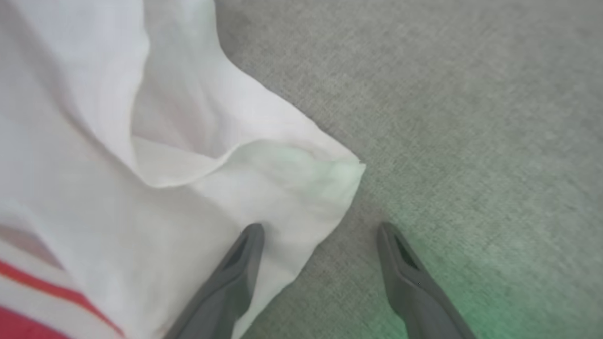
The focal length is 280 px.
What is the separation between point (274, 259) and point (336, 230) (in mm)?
24

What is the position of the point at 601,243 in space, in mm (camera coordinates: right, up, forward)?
(105, -26, 90)

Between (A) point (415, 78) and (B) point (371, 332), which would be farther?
(A) point (415, 78)

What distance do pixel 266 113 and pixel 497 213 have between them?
9.2 centimetres

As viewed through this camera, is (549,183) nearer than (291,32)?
Yes

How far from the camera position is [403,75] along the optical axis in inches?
4.66

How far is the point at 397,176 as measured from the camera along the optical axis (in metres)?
0.10

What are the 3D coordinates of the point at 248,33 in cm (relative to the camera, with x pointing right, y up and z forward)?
(-2.4, 6.3, 13.4)

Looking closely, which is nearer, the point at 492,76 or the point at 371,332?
the point at 371,332

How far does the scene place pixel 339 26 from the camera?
0.427 feet

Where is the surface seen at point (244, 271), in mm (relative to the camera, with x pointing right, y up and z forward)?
(-17, -30, 84)

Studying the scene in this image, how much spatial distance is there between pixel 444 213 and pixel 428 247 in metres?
0.01

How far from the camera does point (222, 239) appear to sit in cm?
9.7

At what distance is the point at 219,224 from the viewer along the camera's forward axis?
100mm

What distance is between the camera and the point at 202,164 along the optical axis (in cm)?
10.5

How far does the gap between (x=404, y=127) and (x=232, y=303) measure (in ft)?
0.29

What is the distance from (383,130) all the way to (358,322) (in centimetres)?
7.1

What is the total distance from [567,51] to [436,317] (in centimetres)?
13.0

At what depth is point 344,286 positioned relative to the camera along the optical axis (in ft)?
0.32

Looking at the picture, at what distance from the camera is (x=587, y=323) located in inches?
3.29

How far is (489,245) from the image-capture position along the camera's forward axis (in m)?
0.09
